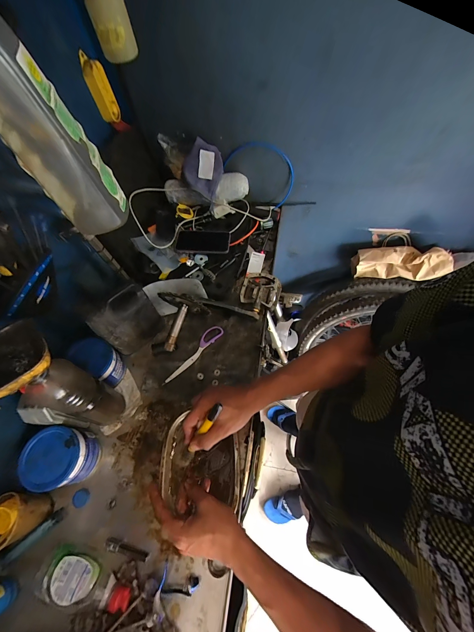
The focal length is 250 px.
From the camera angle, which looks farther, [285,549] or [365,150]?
[285,549]

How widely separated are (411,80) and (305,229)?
19.98 inches

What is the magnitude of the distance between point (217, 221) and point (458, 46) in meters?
0.585

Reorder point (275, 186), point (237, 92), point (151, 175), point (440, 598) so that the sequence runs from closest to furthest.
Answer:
point (440, 598)
point (237, 92)
point (151, 175)
point (275, 186)

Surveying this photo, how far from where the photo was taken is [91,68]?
0.520 meters

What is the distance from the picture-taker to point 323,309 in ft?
3.542

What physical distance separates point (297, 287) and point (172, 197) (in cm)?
72.7

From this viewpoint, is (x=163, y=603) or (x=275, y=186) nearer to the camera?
(x=163, y=603)

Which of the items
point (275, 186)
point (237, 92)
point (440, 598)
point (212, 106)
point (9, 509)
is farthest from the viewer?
point (275, 186)

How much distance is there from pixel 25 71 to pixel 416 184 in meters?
0.937

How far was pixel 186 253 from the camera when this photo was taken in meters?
0.708

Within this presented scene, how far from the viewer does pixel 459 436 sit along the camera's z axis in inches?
7.58

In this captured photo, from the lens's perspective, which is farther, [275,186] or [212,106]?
[275,186]

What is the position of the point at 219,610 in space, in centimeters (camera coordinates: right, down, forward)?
(-2.9, 49.4, 42.2)

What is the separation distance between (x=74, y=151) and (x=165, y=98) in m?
0.678

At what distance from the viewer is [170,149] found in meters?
0.725

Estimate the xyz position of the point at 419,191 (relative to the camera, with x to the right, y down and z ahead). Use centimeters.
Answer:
(56.9, -38.8, 78.6)

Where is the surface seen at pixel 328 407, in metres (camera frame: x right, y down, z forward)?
(0.157, 0.158, 0.432)

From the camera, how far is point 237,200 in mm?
771

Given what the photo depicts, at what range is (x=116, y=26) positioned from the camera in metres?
0.277

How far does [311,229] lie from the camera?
938 mm

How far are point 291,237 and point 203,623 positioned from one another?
102.3 centimetres

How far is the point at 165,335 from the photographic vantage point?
67.2cm
